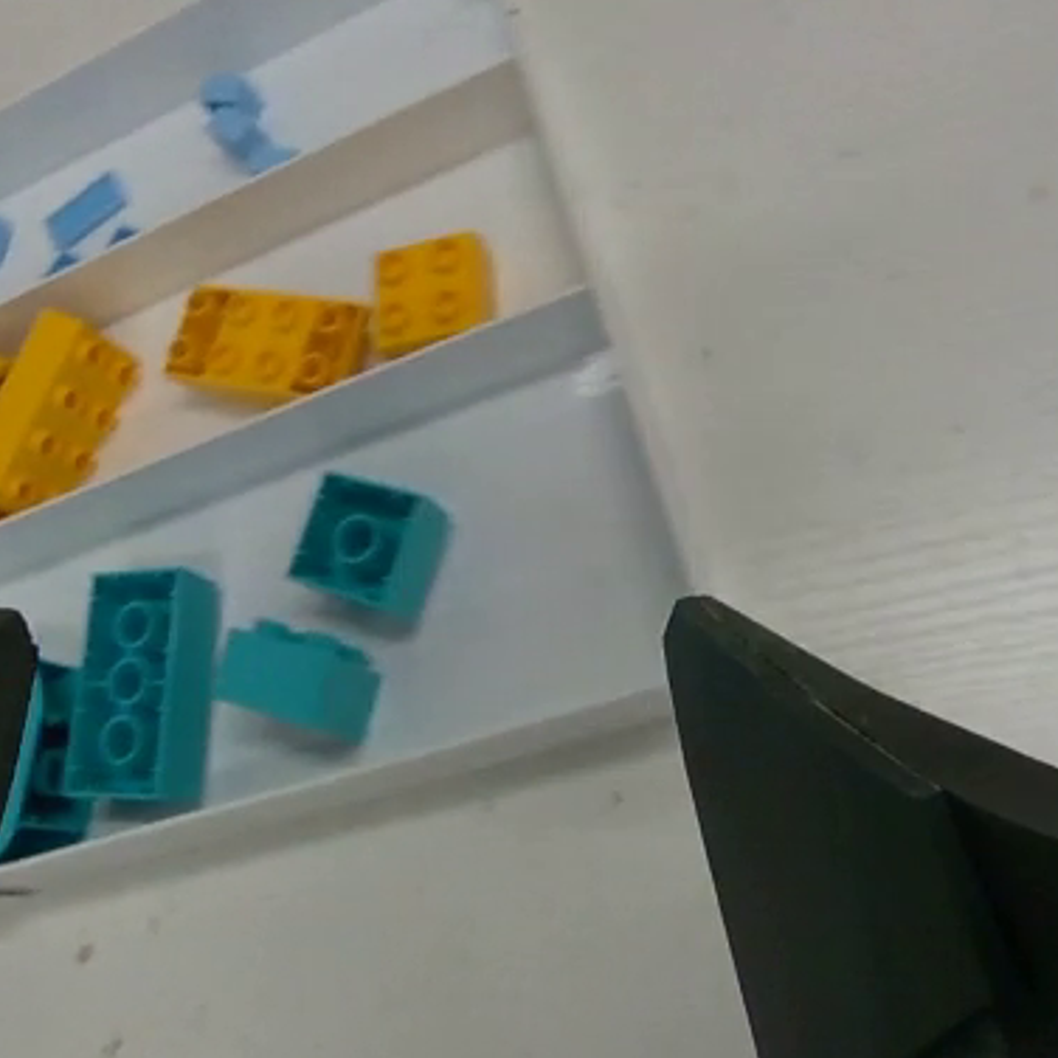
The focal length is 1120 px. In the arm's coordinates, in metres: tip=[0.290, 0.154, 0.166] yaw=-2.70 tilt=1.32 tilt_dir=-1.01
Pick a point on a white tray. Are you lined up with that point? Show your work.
White tray: pixel (370, 37)
Where the gripper would land, going straight down: (628, 778)
Gap right in the picture ≈ -0.058 m
Gap up in the picture ≈ 0.249 m
Picture right, in the arm's axes = (cos(yaw), sin(yaw)) = (cos(-2.70), sin(-2.70)) = (-0.904, -0.427)
Picture up, in the arm's axes = (-sin(yaw), cos(yaw)) = (0.427, -0.904)
Move = gap right × picture right + gap up × picture up = -0.058 × (-0.904, -0.427) + 0.249 × (0.427, -0.904) = (0.159, -0.200) m
Target = tip + move = (0.290, 0.154) + (0.159, -0.200) = (0.449, -0.046) m
Distance to move = √(0.159² + (-0.200)²) = 0.256 m
Lined up (within 0.02 m)? 0.256 ≥ 0.02, so no
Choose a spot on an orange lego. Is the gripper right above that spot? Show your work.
Orange lego: pixel (431, 285)
Where the gripper would land, going straight down: (628, 778)
Gap right in the picture ≈ -0.034 m
Gap up in the picture ≈ 0.133 m
Picture right, in the arm's axes = (cos(yaw), sin(yaw)) = (cos(-2.70), sin(-2.70)) = (-0.904, -0.427)
Picture up, in the arm's axes = (-sin(yaw), cos(yaw)) = (0.427, -0.904)
Move = gap right × picture right + gap up × picture up = -0.034 × (-0.904, -0.427) + 0.133 × (0.427, -0.904) = (0.088, -0.106) m
Target = tip + move = (0.290, 0.154) + (0.088, -0.106) = (0.378, 0.048) m
Distance to move = √(0.088² + (-0.106)²) = 0.138 m
Lined up (within 0.02 m)? 0.138 ≥ 0.02, so no
